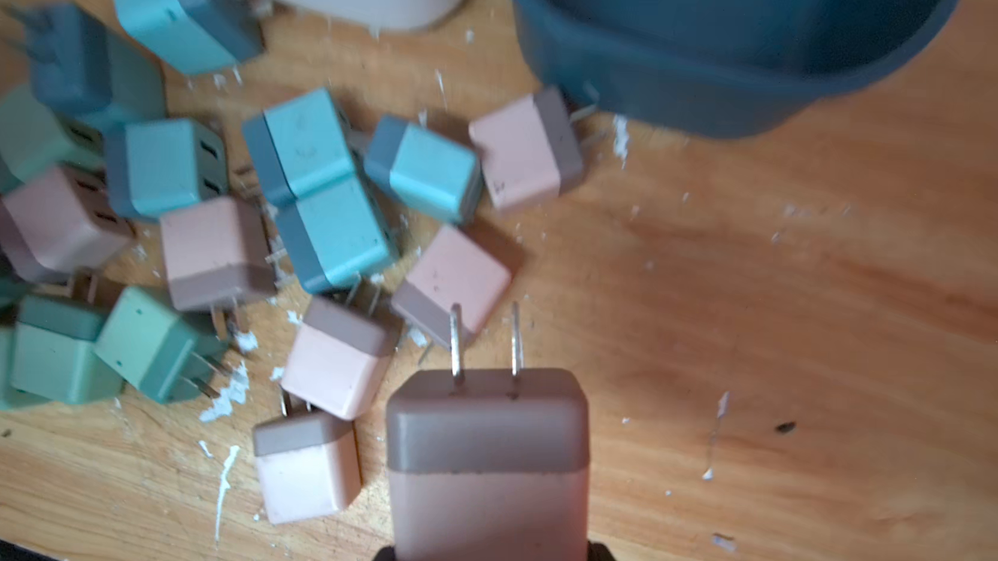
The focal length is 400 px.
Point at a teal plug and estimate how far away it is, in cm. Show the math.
Pixel: (163, 348)
Endpoints: (142, 392), (186, 314)
Size in the image = √((186 − 142)² + (392 − 314)²) = 90 px
Physical size ≈ 4.2 cm
Distance = focal length × physical size ÷ size in the image = 400 × 4.2 ÷ 90 = 18.7 cm
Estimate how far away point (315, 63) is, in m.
0.219
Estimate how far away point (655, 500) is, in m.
0.206
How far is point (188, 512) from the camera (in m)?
0.224
